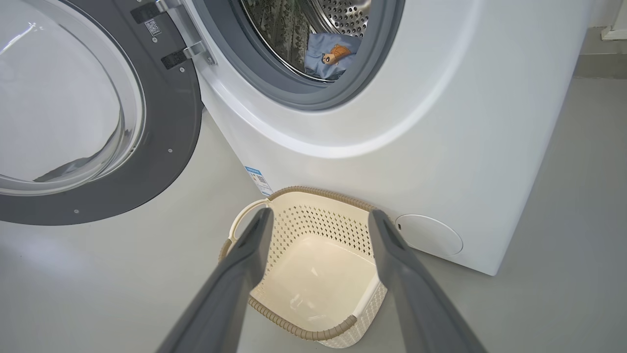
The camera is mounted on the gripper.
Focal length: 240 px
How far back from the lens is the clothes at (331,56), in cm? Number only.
37.7

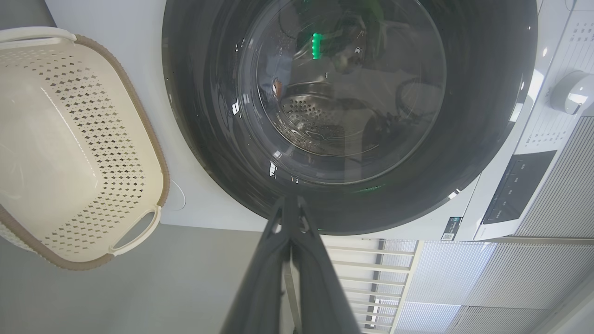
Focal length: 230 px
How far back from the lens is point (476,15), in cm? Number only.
23.6

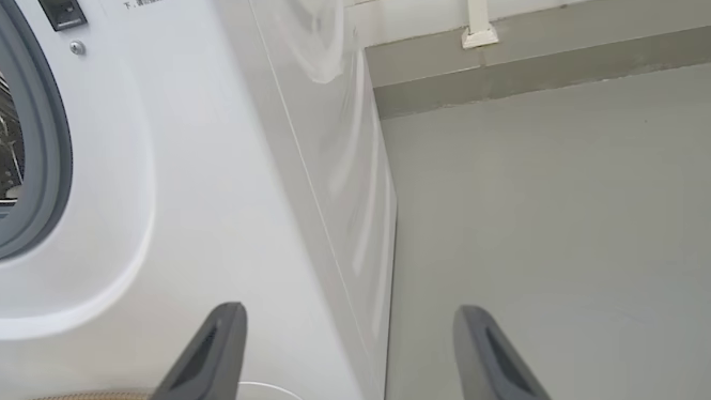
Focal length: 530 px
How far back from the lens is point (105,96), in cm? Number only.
31.8

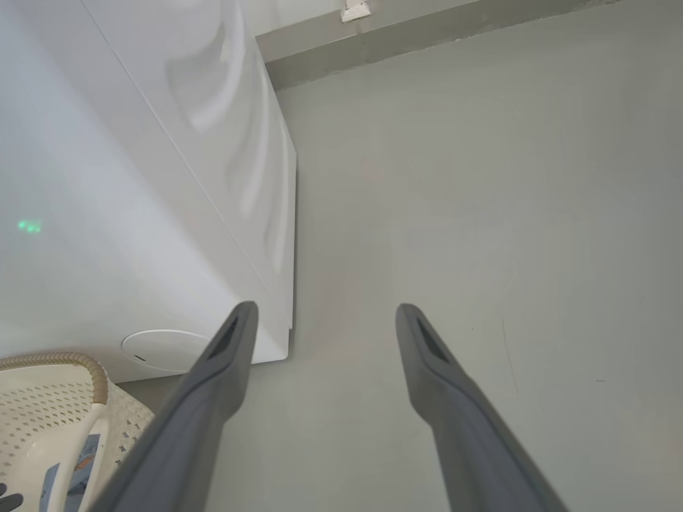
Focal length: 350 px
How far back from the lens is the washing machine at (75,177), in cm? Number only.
17.8

